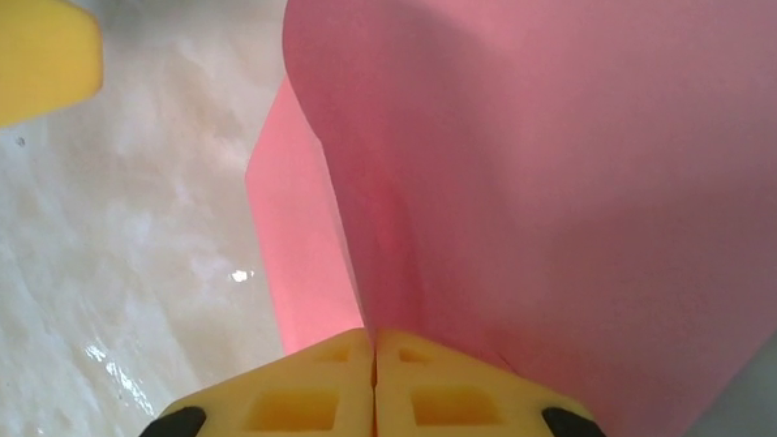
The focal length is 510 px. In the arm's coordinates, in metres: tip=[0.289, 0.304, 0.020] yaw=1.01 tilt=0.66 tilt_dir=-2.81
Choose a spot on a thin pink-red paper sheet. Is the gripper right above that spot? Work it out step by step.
Thin pink-red paper sheet: at (537, 30)
Spot straight below the gripper: (403, 334)
Error right in the image: about 0.026 m
Error up in the image: about 0.056 m
Image right, in the arm's axes = (cos(yaw), sin(yaw)) = (cos(1.01), sin(1.01)) = (0.532, 0.847)
Image up, in the arm's axes = (-sin(yaw), cos(yaw)) = (-0.847, 0.532)
Move = error right * image right + error up * image up = 0.026 * (0.532, 0.847) + 0.056 * (-0.847, 0.532) = (-0.034, 0.052) m
New position = tip + move = (0.289, 0.304) + (-0.034, 0.052) = (0.255, 0.356) m
Distance to move = sqrt((-0.034)^2 + 0.052^2) = 0.062 m
Lined up (within 0.02 m)? 0.062 >= 0.02, so no
